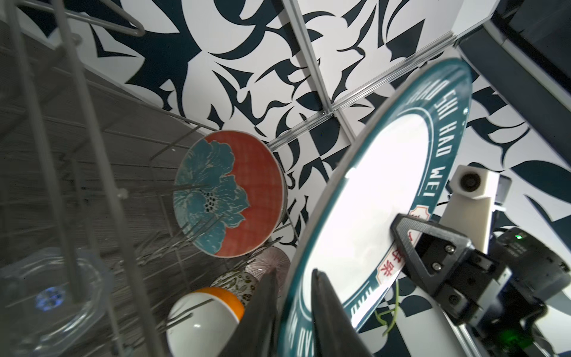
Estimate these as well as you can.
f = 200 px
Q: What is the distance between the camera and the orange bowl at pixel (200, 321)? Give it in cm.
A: 28.9 cm
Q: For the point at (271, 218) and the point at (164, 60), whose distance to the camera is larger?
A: the point at (164, 60)
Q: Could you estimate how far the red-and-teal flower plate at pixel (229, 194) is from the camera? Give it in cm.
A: 37.7 cm
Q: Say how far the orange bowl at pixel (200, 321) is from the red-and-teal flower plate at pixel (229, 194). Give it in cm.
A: 18.5 cm
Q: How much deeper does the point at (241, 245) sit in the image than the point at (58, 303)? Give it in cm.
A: 22.1 cm
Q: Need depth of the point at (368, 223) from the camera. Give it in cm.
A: 17.0 cm
